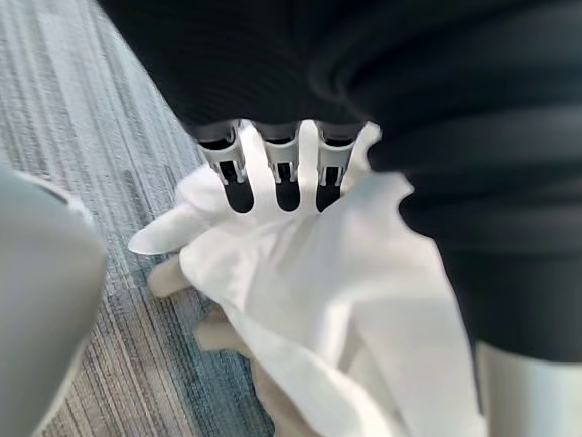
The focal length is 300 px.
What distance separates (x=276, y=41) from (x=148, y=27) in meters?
0.026

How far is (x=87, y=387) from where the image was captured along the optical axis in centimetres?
45.3

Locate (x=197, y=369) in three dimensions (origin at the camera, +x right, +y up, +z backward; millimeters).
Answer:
(-157, -256, -515)

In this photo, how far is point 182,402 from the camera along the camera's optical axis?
497 mm

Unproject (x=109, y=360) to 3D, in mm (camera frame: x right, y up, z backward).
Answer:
(-278, -219, -471)

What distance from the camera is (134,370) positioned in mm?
481

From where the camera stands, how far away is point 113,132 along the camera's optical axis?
0.540m

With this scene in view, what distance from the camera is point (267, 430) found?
53.4 cm

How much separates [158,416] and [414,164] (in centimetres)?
57.8

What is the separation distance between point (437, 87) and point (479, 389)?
7.3 cm

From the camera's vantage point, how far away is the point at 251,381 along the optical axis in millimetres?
544

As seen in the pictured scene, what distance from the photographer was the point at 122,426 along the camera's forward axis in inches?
18.11

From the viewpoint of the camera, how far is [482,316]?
0.067 meters

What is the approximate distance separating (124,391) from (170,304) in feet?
0.458

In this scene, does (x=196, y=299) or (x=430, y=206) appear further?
(x=196, y=299)

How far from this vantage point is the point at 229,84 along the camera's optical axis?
77 mm

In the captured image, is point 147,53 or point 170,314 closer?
point 147,53

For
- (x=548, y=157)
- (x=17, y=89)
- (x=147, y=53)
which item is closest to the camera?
(x=548, y=157)

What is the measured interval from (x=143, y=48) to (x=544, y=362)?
11.0 centimetres

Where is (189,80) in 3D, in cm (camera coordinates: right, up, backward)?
(-2.5, 3.4, -7.8)

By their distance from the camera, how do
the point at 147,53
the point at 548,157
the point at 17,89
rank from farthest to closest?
the point at 17,89, the point at 147,53, the point at 548,157

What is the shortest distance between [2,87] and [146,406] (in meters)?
0.542
